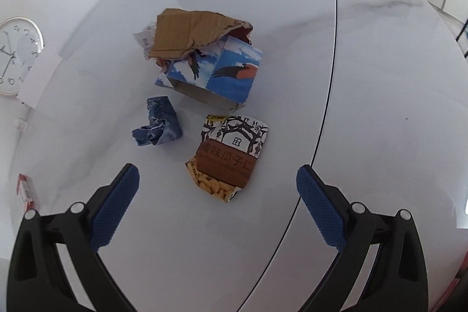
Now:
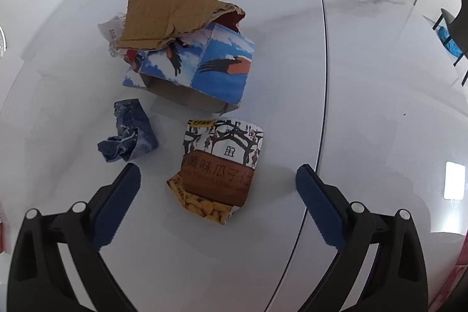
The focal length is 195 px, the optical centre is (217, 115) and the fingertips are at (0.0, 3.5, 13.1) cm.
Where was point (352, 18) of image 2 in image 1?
[363, 23]
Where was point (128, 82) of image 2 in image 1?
[160, 82]
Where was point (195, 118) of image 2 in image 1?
[212, 113]
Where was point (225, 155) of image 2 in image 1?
[233, 144]
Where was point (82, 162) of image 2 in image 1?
[118, 146]
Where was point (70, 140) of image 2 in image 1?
[108, 128]
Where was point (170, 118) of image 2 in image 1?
[194, 112]
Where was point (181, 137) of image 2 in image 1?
[200, 129]
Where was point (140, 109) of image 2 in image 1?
[168, 105]
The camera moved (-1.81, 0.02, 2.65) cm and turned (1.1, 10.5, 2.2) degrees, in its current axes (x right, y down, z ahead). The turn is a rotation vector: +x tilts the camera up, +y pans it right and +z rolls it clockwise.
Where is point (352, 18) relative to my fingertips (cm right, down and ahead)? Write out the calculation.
Same point in image 1: (363, 23)
Lens distortion: too large to triangulate
Depth ≈ 15.5 cm
Right of the camera ≈ 14.7 cm
Down from the camera ≈ -10.5 cm
Offset = (right, down, depth) − fingertips = (14.7, -10.5, 15.5) − (0.0, 3.5, 13.1) = (14.7, -14.0, 2.4) cm
Between the fingers? no
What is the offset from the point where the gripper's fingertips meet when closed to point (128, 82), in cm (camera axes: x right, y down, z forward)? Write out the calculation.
Same point in image 1: (160, 82)
Lens distortion: too large to triangulate
Depth ≈ 13.6 cm
Right of the camera ≈ -6.8 cm
Down from the camera ≈ -2.5 cm
Offset = (right, down, depth) − fingertips = (-6.8, -2.5, 13.6) − (0.0, 3.5, 13.1) = (-6.8, -6.0, 0.5) cm
Between the fingers? no
